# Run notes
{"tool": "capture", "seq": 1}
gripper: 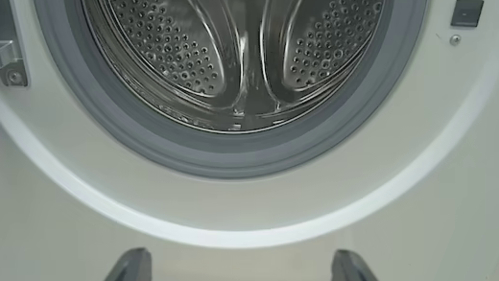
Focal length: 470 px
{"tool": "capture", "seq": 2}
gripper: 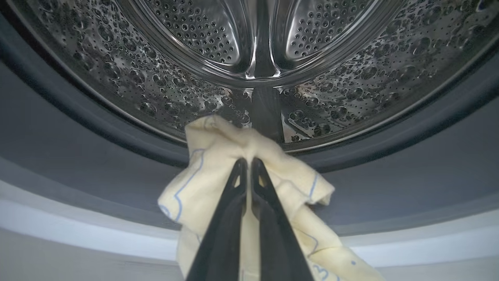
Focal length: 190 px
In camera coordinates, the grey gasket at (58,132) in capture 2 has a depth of 11.0 centimetres.
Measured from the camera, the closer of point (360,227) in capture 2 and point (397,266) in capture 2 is point (360,227) in capture 2.
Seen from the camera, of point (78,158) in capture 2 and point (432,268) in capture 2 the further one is point (432,268) in capture 2.
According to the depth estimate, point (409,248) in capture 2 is 17.1 centimetres from the camera.
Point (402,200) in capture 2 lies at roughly 13.1 centimetres from the camera.
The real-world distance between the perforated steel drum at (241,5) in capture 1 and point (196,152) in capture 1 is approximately 14.2 centimetres.
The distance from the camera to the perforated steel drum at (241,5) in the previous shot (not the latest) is 43.5 centimetres.
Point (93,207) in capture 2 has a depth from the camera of 12.4 centimetres.
